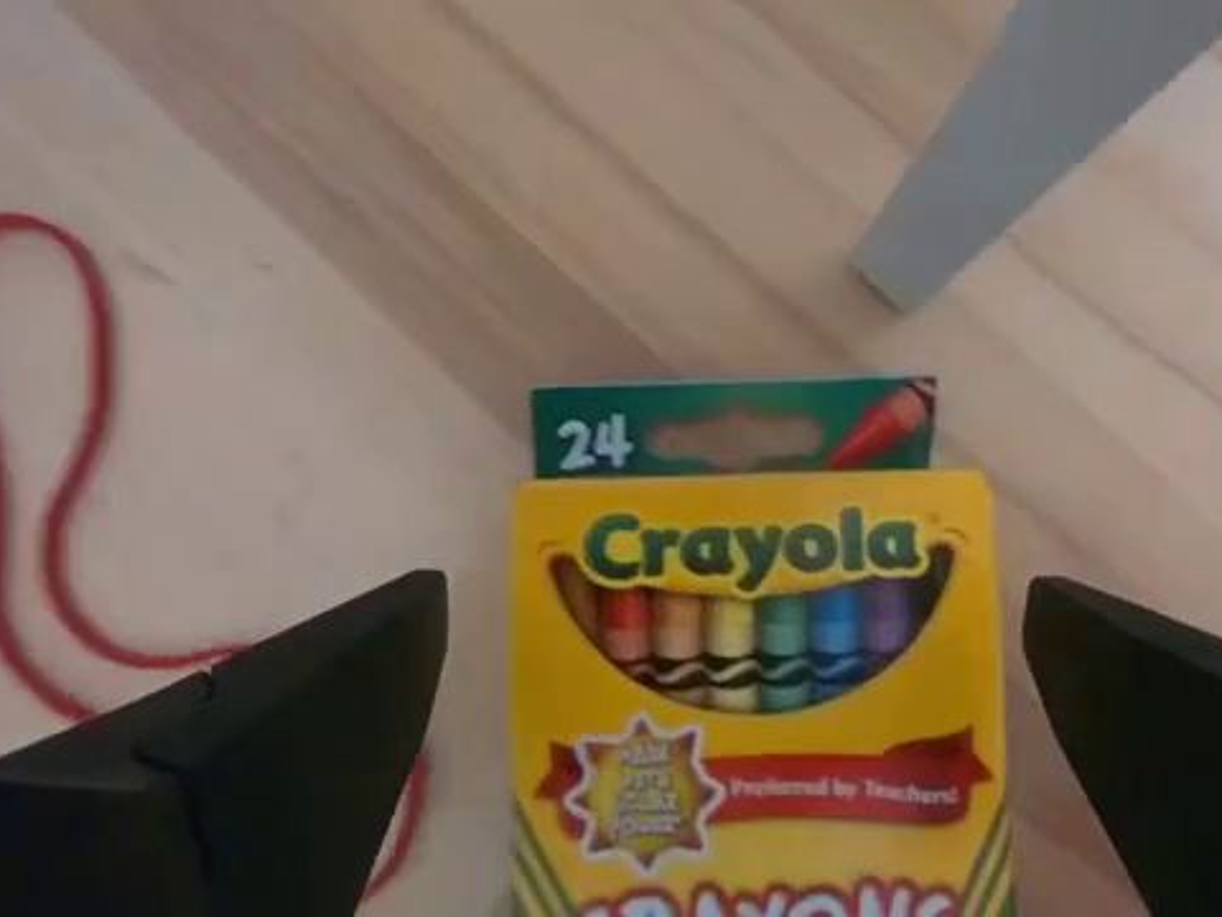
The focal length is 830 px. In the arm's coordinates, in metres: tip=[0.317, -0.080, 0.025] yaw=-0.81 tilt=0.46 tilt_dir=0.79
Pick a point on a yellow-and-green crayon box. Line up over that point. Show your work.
Yellow-and-green crayon box: at (762, 750)
Spot straight below the gripper: (748, 599)
Offset right in the image ~ 0.002 m
Offset up in the image ~ -0.021 m
Image right, in the arm's axes = (cos(yaw), sin(yaw)) = (cos(-0.81), sin(-0.81)) = (0.689, -0.724)
Image up, in the arm's axes = (-sin(yaw), cos(yaw)) = (0.724, 0.689)
Move = offset right * image right + offset up * image up = 0.002 * (0.689, -0.724) + (-0.021) * (0.724, 0.689) = (-0.014, -0.016) m
New position = tip + move = (0.317, -0.080) + (-0.014, -0.016) = (0.303, -0.096) m
Length of the move = sqrt((-0.014)**2 + (-0.016)**2) = 0.021 m
Already lined up (within 0.02 m)? 0.021 >= 0.02, so no
